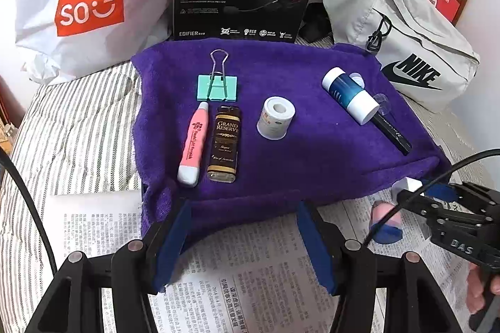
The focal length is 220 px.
**need width of the white tape spool seen at (277, 113)
Answer in a sentence.**
The physical width of the white tape spool seen at (277, 113) comes out to 2.7 centimetres.

**Of the pink tube seen at (189, 170) and the teal binder clip seen at (214, 87), which one is farther from the camera? Answer in a sentence.**
Comparing the pink tube seen at (189, 170) and the teal binder clip seen at (214, 87), the more distant object is the teal binder clip.

**How long is it, the white tape spool seen at (277, 113)? Answer in a sentence.**
At full length, the white tape spool seen at (277, 113) measures close to 4.1 centimetres.

**If you measured straight from the white tape spool seen at (277, 113) to the pink tube seen at (189, 170) with a ruler, what would you get? Answer in a sentence.**
The vector from the white tape spool seen at (277, 113) to the pink tube seen at (189, 170) has a length of 9.0 centimetres.

